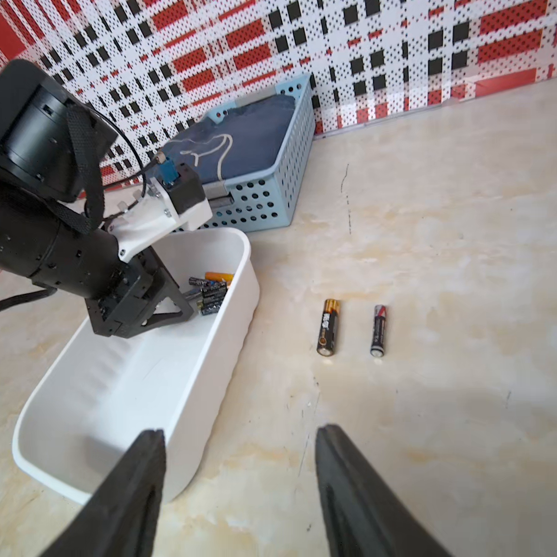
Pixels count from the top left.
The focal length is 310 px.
<question>How far away along the pointing direction is the brown battery near (x=331, y=306) from the gripper fingertips?</question>
<answer>About 17.9cm.</answer>
<question>What distance lies between the blue basket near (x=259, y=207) and the tips of the gripper?</question>
<answer>About 32.7cm.</answer>
<question>which way to nudge the arm for the brown battery near (x=331, y=306), left or right</question>
<answer>Right.</answer>
